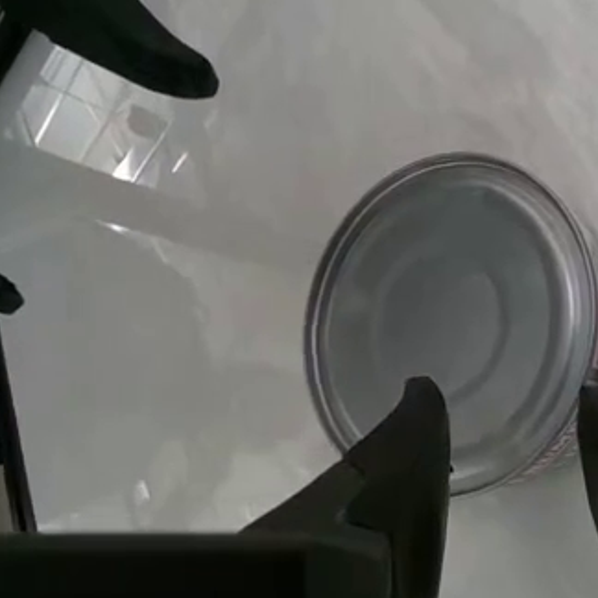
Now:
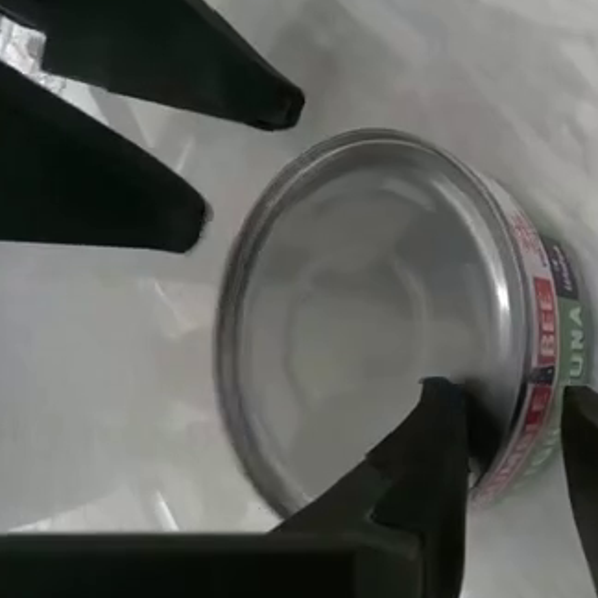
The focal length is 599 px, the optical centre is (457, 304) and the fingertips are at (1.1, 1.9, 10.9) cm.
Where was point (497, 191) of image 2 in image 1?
[580, 221]
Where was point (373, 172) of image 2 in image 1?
[477, 190]
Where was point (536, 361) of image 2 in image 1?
[595, 363]
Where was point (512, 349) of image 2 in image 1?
[577, 351]
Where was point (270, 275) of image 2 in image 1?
[365, 263]
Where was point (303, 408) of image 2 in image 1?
[377, 381]
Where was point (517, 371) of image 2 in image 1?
[581, 370]
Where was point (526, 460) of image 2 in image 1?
[570, 443]
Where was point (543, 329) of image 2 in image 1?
out of view
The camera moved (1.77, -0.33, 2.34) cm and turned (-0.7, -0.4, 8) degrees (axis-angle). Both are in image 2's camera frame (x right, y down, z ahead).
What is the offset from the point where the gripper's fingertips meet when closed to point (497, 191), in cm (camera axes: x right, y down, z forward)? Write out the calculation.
Match in image 1: (580, 221)
Lens distortion: small
With the camera's turn undone = (580, 221) rotated by (0.7, 0.4, -8) degrees = (571, 197)
Disparity in x = 571 − 497 = 74 px
Pixels from centre = 571 − 457 = 114 px
Depth = (focal length × move right − pixels from centre × move ahead) / disparity = (599 × 1.77 − 114 × 2.34) / 74 = (1060.23 − 266.76) / 74 = 793.47 / 74 = 10.7 cm
Right of the camera = (x − centre x) × depth / focal length = (497 − 457) × 10.7 / 599 = 0.7 cm
Down from the camera = (y − centre y) × depth / focal length = (191 − 304) × 10.7 / 599 = -2.0 cm
From the fingertips = (right, down, depth) − fingertips = (0.7, -2.0, 10.7) − (1.1, 1.9, 10.9) = (-0.4, -3.9, -0.2) cm
If I closed now, would that point be between the fingertips? no
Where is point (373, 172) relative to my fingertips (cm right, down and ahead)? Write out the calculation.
Match in image 1: (477, 190)
Lens distortion: small
With the camera's turn undone = (477, 190) rotated by (0.7, 0.4, -8) degrees = (465, 180)
Disparity in x = 465 − 373 = 92 px
Pixels from centre = 465 − 457 = 8 px
Depth = (focal length × move right − pixels from centre × move ahead) / disparity = (599 × 1.77 − 8 × 2.34) / 92 = (1060.23 − 18.72) / 92 = 1041.51 / 92 = 11.3 cm
Right of the camera = (x − centre x) × depth / focal length = (373 − 457) × 11.3 / 599 = -1.6 cm
Down from the camera = (y − centre y) × depth / focal length = (172 − 304) × 11.3 / 599 = -2.5 cm
From the fingertips = (right, down, depth) − fingertips = (-1.6, -2.5, 11.3) − (1.1, 1.9, 10.9) = (-2.7, -4.4, 0.4) cm
If I closed now, would that point be between the fingertips? no
